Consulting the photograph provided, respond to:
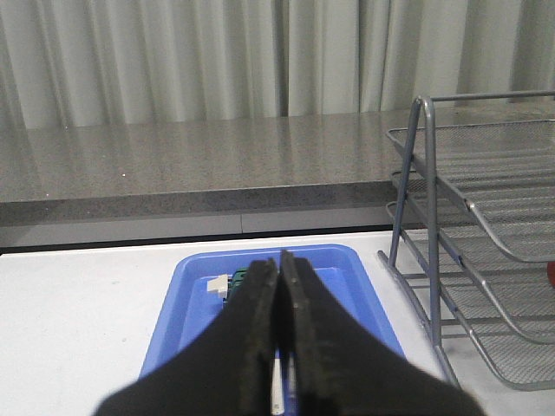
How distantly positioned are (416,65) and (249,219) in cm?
79.5

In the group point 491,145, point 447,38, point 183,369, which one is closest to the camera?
point 183,369

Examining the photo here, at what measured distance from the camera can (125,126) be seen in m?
1.23

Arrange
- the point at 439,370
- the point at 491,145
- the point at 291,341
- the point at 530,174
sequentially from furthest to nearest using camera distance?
the point at 491,145 > the point at 530,174 > the point at 439,370 > the point at 291,341

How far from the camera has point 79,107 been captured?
4.057 feet

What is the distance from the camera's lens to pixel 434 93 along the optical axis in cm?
125.5

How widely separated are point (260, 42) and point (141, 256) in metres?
0.72

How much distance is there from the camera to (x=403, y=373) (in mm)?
65

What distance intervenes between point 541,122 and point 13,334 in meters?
0.78

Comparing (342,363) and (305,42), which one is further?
(305,42)

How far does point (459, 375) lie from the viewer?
1.451 ft

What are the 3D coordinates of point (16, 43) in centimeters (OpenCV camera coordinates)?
(-71.6, -39.7, 117.3)

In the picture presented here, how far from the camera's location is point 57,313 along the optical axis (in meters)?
0.58

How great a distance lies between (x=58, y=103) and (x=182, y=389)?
139.8 cm

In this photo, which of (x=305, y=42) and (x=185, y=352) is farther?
(x=305, y=42)

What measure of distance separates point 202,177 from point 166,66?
0.55 metres

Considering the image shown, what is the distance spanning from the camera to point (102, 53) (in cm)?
120.6

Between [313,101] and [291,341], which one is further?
[313,101]

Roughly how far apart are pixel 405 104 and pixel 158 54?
731 millimetres

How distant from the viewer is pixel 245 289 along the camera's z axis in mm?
98

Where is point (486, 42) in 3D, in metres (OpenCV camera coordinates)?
(0.597, -0.422, 1.233)

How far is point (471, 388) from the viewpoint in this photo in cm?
42.5

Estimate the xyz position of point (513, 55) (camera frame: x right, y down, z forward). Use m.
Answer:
(0.660, -0.373, 1.202)
